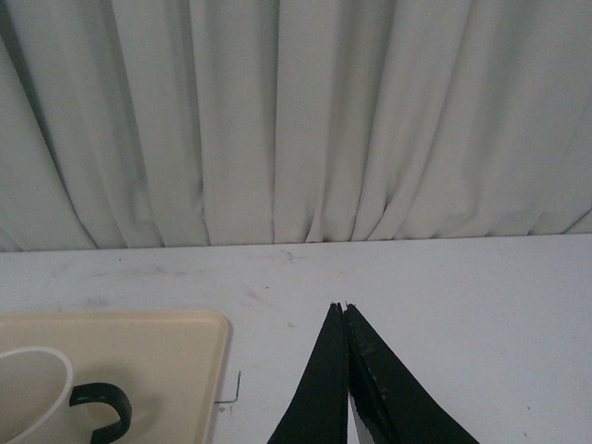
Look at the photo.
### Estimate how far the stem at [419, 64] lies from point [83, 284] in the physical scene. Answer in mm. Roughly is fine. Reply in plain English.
I can't tell, because I don't see any stem.

